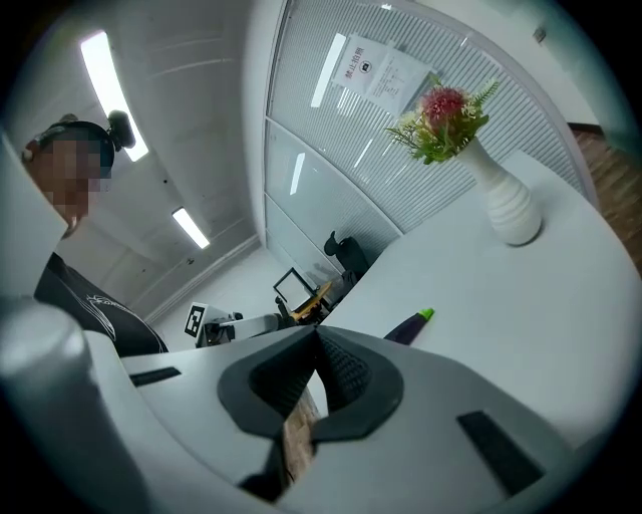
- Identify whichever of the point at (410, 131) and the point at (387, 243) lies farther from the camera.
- The point at (387, 243).
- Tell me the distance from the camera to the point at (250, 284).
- 13 feet.
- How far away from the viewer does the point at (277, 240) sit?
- 11 feet.
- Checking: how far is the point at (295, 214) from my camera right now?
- 7 feet.
